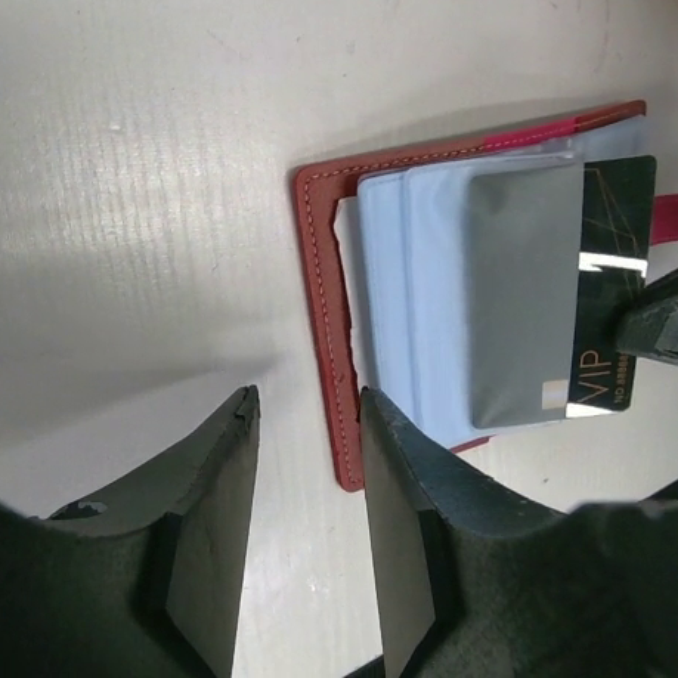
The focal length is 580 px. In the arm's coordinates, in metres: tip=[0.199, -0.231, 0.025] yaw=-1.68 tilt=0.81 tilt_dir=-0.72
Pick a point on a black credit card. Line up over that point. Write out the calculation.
Black credit card: pixel (621, 186)
Spot straight below the gripper: (271, 377)
Gap right in the image ≈ 0.095 m
Gap up in the image ≈ 0.054 m
Image right, in the arm's axes = (cos(yaw), sin(yaw)) = (cos(-1.68), sin(-1.68)) = (-0.109, -0.994)
Image up, in the arm's axes = (-sin(yaw), cos(yaw)) = (0.994, -0.109)
Move = gap right × image right + gap up × image up = 0.095 × (-0.109, -0.994) + 0.054 × (0.994, -0.109) = (0.043, -0.100) m
Goal = tip + move = (0.199, -0.231) + (0.043, -0.100) = (0.242, -0.331) m
Distance to move = √(0.043² + (-0.100)²) = 0.109 m
Already lined up (within 0.02 m)? 0.109 ≥ 0.02, so no
